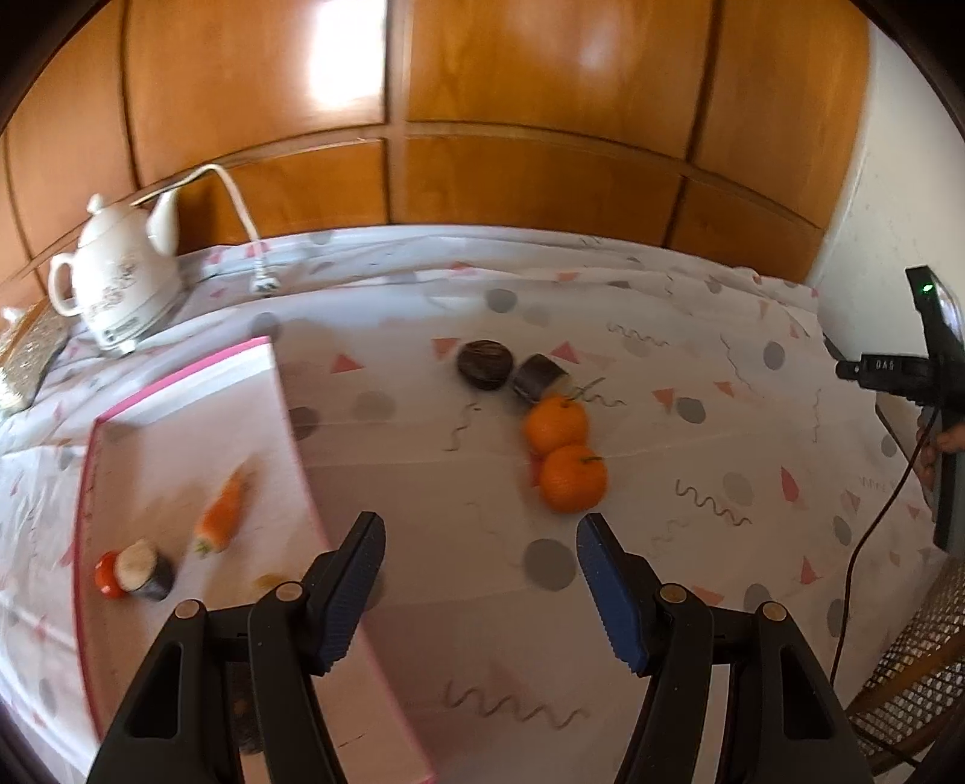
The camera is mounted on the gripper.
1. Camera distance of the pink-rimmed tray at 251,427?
Approx. 22.5 cm
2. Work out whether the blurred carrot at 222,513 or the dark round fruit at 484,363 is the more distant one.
The dark round fruit
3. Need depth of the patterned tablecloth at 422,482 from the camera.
Approx. 21.8 cm
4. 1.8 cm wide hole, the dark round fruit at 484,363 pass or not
No
